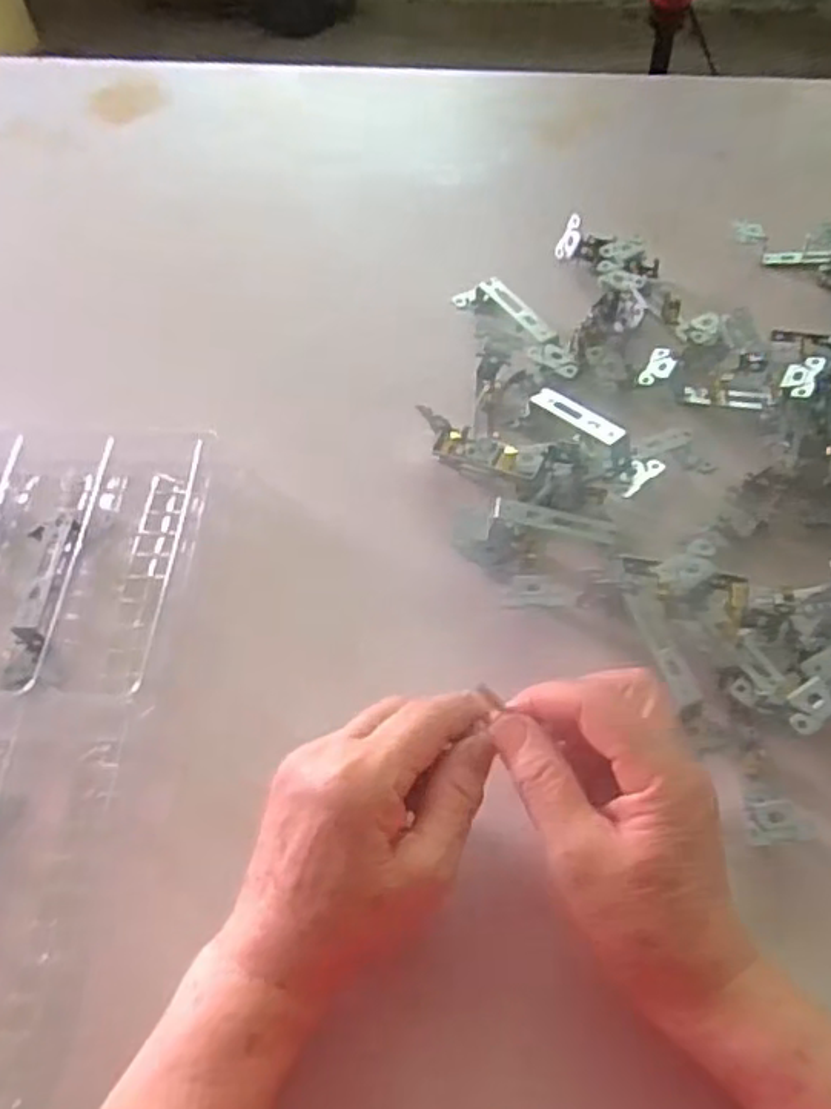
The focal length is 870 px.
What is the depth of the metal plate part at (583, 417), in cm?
49.8
